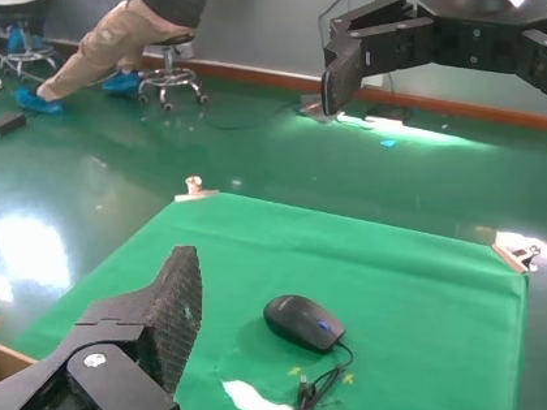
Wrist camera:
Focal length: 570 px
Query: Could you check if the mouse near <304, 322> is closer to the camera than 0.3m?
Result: No
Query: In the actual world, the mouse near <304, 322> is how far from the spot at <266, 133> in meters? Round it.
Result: 2.5
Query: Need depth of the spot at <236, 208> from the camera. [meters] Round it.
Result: 0.9
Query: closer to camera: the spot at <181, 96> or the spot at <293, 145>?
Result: spot at <293, 145>
